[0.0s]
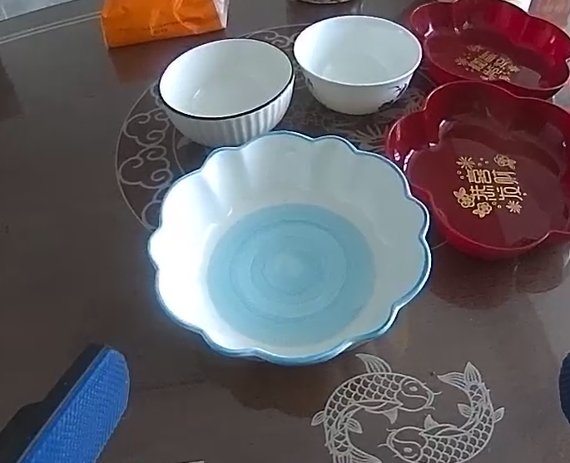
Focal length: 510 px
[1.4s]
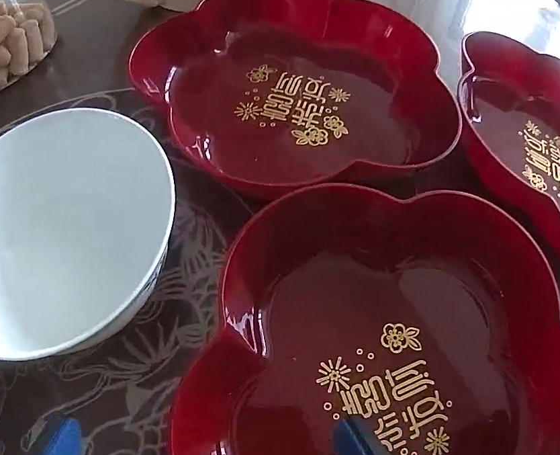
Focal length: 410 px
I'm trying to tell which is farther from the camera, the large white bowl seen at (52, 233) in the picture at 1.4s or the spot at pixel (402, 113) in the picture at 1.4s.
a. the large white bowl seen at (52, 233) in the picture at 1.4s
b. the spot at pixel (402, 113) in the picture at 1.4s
b.
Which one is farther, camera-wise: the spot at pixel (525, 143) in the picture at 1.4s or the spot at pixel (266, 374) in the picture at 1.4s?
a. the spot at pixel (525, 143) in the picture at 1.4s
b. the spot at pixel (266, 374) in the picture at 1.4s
a.
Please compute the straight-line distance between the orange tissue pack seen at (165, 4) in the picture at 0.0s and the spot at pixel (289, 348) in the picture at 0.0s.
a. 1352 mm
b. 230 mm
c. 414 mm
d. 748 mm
c.
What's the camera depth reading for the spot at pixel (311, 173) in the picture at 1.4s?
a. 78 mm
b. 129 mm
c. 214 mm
c.
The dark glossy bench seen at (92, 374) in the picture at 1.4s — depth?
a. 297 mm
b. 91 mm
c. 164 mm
c.
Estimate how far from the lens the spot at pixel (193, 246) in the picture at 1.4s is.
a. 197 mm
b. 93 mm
a.
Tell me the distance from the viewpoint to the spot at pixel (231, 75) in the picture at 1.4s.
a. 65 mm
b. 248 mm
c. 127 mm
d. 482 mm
b.
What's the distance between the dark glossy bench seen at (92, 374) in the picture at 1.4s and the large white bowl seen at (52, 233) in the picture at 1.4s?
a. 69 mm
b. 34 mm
a.
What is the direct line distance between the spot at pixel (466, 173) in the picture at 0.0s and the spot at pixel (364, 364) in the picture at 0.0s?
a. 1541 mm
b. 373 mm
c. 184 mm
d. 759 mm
c.
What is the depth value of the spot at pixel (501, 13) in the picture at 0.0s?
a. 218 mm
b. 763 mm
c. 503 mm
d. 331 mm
c.
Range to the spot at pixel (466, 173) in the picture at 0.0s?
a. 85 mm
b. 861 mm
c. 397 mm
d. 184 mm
c.
